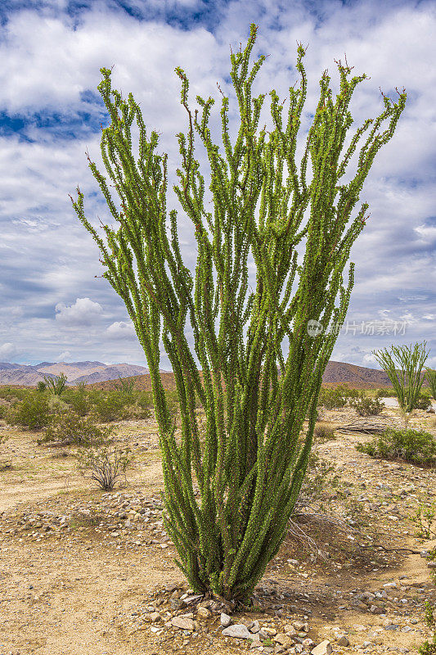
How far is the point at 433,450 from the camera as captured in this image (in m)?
9.09

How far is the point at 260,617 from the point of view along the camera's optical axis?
10.7 ft

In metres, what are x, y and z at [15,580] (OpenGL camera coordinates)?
(-2.05, -2.56, -4.23)

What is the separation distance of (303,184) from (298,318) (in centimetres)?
106

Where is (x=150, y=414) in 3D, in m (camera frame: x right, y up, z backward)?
(-2.83, -3.67, -17.64)

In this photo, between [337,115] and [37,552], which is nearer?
[337,115]

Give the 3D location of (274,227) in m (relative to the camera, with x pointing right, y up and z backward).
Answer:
(0.43, 0.76, -3.17)

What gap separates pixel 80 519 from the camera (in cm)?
602

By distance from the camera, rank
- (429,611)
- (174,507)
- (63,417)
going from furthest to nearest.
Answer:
(63,417) → (174,507) → (429,611)

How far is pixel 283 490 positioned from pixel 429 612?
1202 millimetres

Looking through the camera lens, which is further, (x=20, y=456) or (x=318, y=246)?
(x=20, y=456)

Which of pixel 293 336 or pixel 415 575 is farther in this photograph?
pixel 415 575

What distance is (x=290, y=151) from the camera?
330cm

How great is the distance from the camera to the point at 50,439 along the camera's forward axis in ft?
40.3

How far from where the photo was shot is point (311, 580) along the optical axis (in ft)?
15.1

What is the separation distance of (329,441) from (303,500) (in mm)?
5627

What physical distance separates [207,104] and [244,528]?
11.1ft

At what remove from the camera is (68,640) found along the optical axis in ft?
10.3

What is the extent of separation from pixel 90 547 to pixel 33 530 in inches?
40.1

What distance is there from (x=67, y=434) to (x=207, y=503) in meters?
10.1

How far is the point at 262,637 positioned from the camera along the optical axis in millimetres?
2943

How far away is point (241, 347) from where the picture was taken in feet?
10.9

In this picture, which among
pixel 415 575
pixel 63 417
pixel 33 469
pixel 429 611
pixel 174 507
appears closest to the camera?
pixel 429 611
